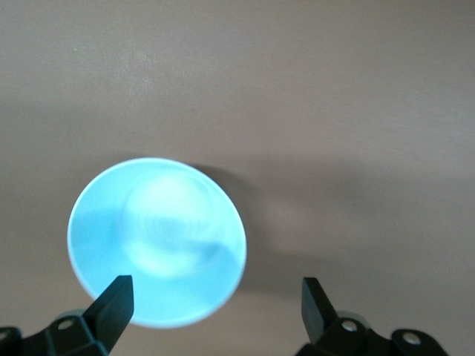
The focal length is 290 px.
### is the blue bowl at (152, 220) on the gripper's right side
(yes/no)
No.

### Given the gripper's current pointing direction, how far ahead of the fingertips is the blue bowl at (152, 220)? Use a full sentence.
Along where the gripper points, the separation between its tips and the blue bowl at (152, 220) is 6.7 cm.

